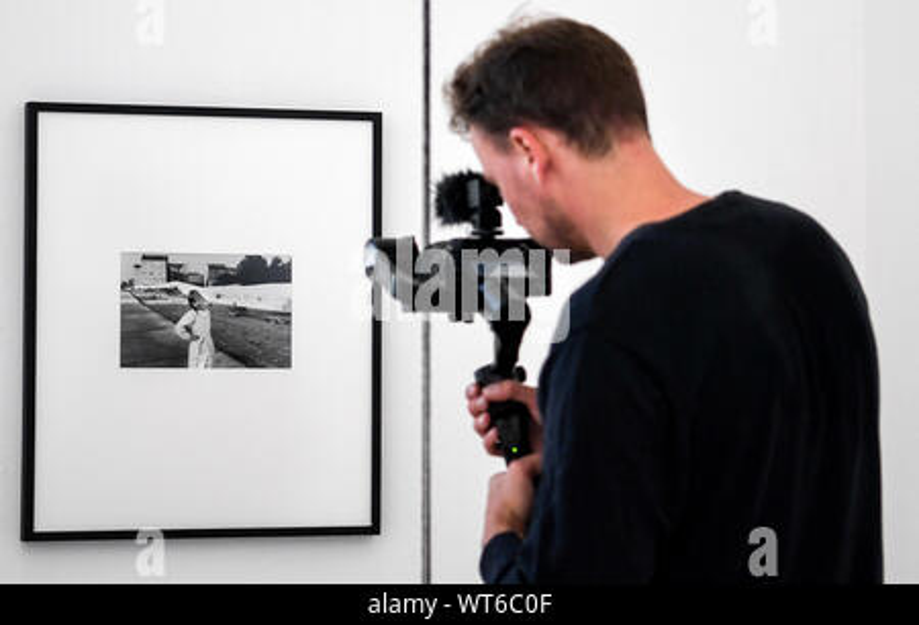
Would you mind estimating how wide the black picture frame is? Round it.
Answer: Roughly 0.5 meters
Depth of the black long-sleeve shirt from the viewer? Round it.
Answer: Roughly 1.5 meters
